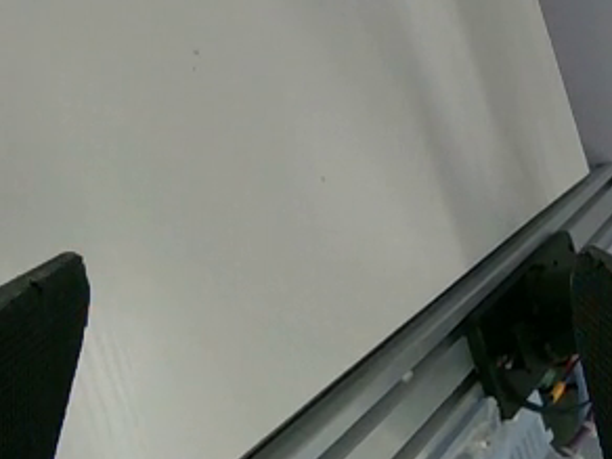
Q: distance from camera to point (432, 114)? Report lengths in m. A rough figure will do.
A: 0.53m
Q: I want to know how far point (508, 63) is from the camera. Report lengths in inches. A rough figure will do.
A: 26in
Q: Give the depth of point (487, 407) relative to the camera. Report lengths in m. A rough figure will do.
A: 0.51m
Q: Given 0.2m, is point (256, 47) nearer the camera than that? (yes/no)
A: no
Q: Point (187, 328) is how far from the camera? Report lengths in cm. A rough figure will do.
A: 33cm
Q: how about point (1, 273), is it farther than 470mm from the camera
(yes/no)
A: no
